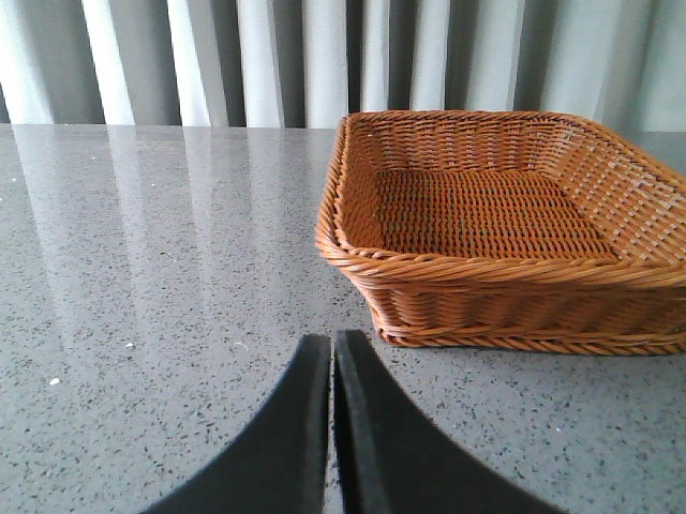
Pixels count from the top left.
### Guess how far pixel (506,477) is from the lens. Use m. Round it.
0.23 m.

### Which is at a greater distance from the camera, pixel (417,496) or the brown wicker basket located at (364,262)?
The brown wicker basket located at (364,262).

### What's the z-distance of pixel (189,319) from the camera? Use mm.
340 mm.

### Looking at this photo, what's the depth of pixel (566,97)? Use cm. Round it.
74 cm.

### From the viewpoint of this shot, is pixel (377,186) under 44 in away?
Yes.

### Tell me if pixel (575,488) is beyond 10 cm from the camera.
Yes.

